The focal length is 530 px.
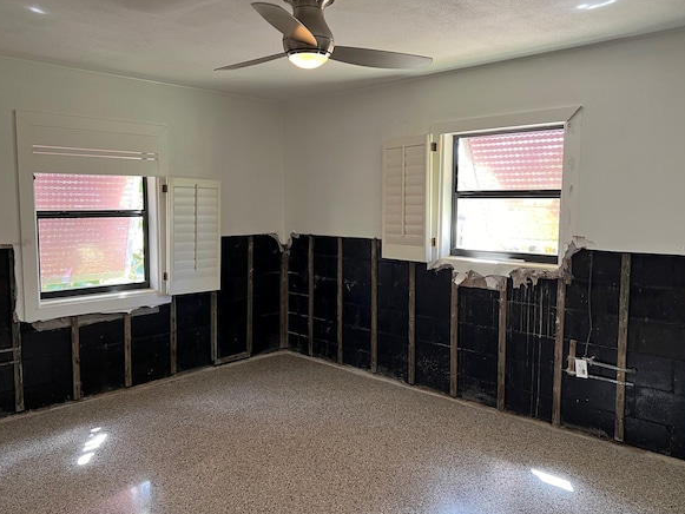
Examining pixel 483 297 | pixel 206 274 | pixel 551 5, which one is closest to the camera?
pixel 551 5

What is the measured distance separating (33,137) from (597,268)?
3866mm

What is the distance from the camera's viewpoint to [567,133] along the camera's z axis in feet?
11.2

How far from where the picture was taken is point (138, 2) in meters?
2.52

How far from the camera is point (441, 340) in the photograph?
420 cm

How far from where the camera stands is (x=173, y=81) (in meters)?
4.30

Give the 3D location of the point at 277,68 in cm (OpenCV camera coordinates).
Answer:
(-47, -136, 382)

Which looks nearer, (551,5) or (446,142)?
(551,5)

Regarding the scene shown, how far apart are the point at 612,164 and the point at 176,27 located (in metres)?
2.67

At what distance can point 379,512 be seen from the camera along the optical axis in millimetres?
2617

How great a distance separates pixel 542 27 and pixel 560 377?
220cm

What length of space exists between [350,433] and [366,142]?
2.41m

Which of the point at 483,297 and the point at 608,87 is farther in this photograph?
the point at 483,297

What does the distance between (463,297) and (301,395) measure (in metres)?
1.47

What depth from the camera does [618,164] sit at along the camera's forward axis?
127 inches

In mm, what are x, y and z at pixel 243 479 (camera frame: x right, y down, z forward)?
(-538, 1208, 2921)

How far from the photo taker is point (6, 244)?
3.64m

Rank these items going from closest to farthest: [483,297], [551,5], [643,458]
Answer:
[551,5] → [643,458] → [483,297]

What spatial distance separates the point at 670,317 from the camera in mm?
3111

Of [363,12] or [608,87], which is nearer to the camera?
[363,12]

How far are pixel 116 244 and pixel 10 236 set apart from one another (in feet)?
2.54

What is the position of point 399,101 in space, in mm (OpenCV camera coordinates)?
(460, -1260, 4311)

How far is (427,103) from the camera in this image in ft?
13.6
